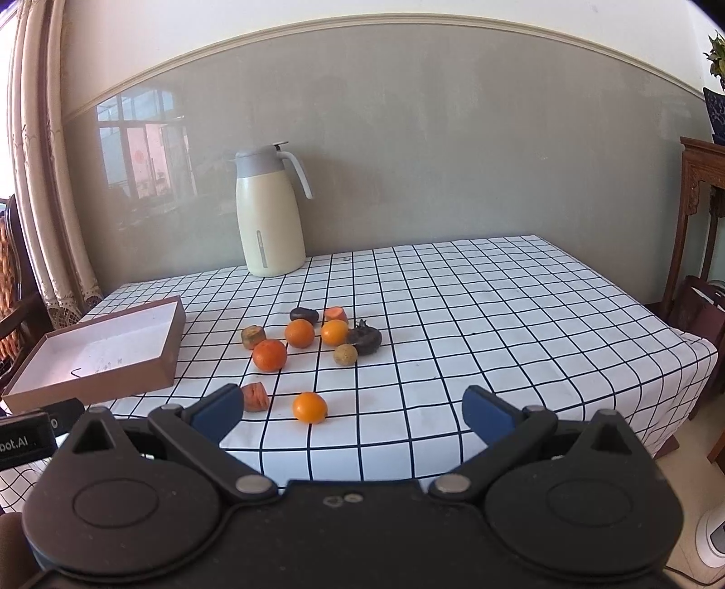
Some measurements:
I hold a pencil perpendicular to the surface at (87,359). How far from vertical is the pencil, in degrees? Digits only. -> 1
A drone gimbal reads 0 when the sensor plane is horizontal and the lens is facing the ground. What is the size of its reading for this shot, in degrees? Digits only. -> 65
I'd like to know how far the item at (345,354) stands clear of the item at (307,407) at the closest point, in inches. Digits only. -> 3.0
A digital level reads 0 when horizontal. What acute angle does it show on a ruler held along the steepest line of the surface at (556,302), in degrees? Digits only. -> 0
